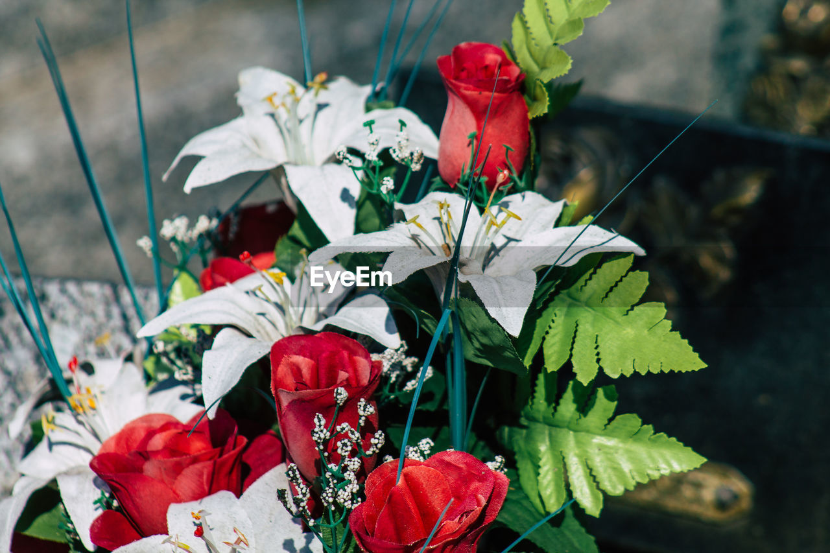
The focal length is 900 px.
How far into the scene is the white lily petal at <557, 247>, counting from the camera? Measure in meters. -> About 0.38 meters from the camera.
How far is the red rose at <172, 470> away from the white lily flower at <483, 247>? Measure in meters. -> I get 0.17 meters.
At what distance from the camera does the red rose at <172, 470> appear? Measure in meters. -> Somewhere near 0.38 meters.
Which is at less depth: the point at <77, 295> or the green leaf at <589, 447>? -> The green leaf at <589, 447> is nearer the lens.
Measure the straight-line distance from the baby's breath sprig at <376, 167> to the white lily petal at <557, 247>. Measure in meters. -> ~0.10 meters
